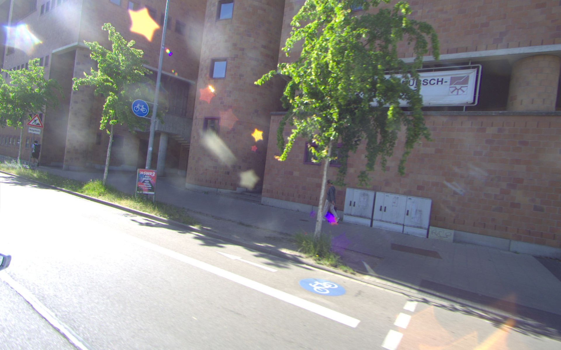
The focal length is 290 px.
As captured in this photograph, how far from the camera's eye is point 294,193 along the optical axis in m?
13.7

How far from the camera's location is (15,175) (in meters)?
15.1

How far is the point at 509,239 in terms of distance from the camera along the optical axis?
31.4 ft

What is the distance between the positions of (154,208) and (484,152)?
11590mm

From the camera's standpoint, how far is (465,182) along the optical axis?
10.3m

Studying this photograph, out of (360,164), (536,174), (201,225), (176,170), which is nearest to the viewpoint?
(201,225)

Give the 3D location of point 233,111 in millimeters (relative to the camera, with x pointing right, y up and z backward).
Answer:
(-2720, 3874, -16342)

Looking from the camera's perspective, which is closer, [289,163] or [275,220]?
[275,220]

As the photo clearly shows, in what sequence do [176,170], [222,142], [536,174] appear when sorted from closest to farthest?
[536,174]
[222,142]
[176,170]

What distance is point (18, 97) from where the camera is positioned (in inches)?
627

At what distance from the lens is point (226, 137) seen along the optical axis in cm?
1634

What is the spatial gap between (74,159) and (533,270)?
24884 mm

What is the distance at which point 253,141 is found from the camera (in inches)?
656

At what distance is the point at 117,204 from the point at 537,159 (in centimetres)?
1408

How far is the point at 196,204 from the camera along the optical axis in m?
12.2

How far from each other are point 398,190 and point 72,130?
21486mm

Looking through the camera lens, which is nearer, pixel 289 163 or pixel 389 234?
pixel 389 234

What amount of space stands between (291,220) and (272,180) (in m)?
3.74

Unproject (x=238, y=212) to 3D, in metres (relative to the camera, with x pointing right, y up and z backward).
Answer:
(-1.70, -1.13, -11.24)

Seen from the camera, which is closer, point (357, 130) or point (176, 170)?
point (357, 130)

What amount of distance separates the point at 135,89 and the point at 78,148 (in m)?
11.9

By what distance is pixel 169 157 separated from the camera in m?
28.0

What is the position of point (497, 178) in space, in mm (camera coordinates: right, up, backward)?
(7345, 135, -9831)
